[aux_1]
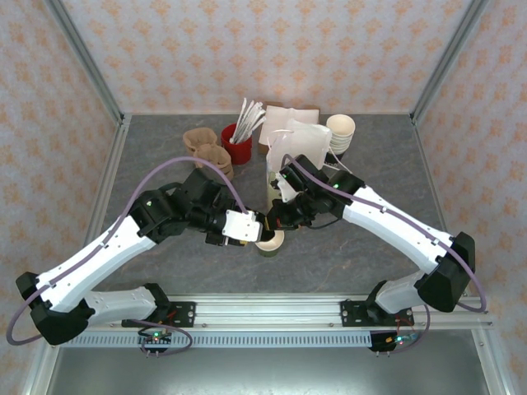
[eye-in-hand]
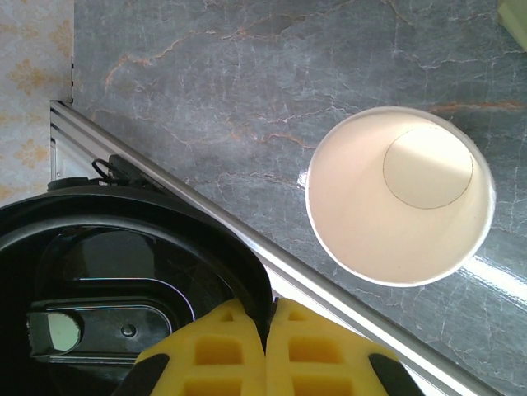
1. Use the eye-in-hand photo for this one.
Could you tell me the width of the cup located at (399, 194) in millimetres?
85 millimetres
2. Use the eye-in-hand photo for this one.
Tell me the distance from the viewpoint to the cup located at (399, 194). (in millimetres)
252 millimetres
